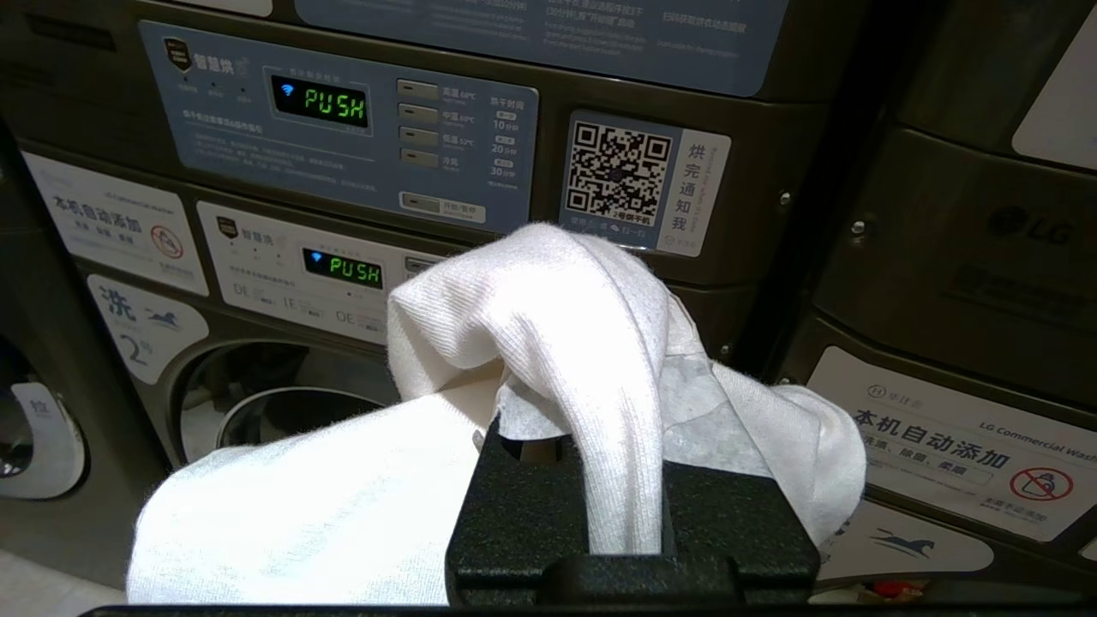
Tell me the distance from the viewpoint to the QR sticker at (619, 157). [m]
0.351
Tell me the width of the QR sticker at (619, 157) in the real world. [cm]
6.1
